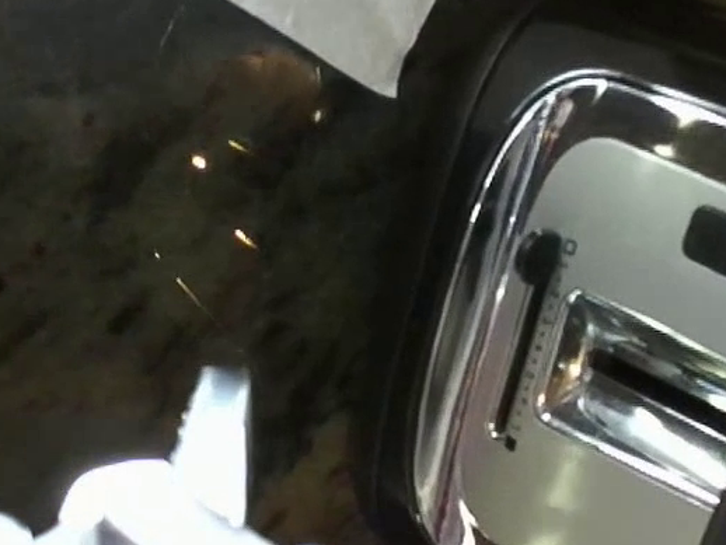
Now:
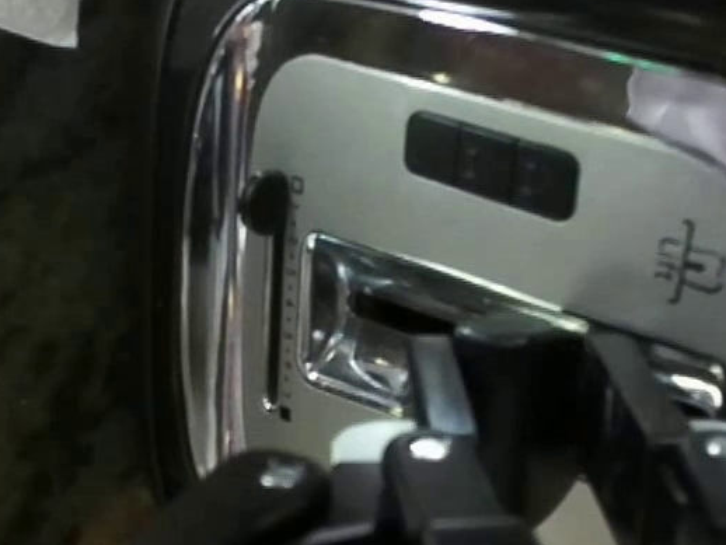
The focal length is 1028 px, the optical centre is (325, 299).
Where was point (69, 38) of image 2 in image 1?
[391, 88]
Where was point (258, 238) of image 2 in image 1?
[521, 286]
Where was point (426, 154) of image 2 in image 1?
[705, 243]
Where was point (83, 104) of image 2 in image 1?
[381, 144]
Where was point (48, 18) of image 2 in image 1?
[379, 69]
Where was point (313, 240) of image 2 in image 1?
[574, 296]
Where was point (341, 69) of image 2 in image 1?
[636, 156]
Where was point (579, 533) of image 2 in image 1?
out of view
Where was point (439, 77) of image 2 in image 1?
out of view
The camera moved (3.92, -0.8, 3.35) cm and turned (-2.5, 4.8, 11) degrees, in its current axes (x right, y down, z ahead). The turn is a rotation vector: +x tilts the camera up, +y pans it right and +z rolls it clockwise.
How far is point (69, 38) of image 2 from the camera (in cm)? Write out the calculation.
Match in image 1: (391, 88)
Lens distortion: small
With the camera's turn undone = (391, 88) rotated by (2.5, -4.8, -11) degrees = (259, 41)
Disparity in x = 259 - 69 = 190 px
Pixels from centre = 259 - 325 = -66 px
Depth = (focal length * move right - pixels from centre * move ahead) / disparity = (1028 * 3.92 - (-66) * 3.35) / 190 = (4029.76 - (-221.1)) / 190 = 4250.86 / 190 = 22.4 cm
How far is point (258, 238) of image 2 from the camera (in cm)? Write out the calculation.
Match in image 1: (521, 286)
Lens distortion: small
With the camera's turn undone = (521, 286) rotated by (2.5, -4.8, -11) degrees = (424, 213)
Disparity in x = 424 - 258 = 166 px
Pixels from centre = 424 - 325 = 99 px
Depth = (focal length * move right - pixels from centre * move ahead) / disparity = (1028 * 3.92 - 99 * 3.35) / 166 = (4029.76 - 331.65) / 166 = 3698.11 / 166 = 22.3 cm
